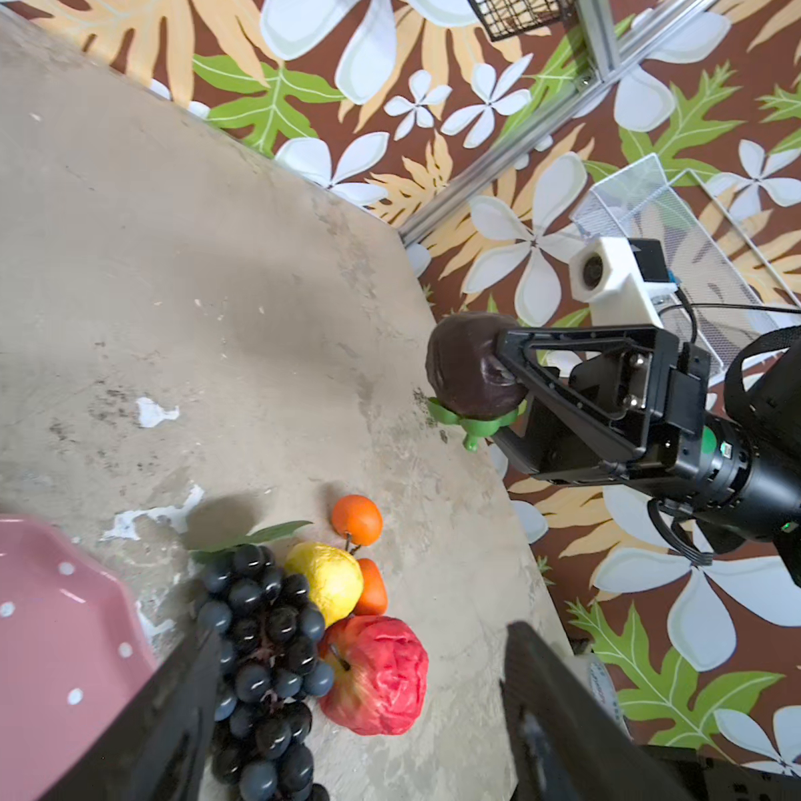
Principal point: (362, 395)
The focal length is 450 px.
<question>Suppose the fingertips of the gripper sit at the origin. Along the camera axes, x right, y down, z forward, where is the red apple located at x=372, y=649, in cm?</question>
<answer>[0.6, 10.1, 19.2]</answer>
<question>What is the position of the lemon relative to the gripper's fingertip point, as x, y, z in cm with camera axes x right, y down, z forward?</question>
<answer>[-2.0, 5.8, 20.6]</answer>
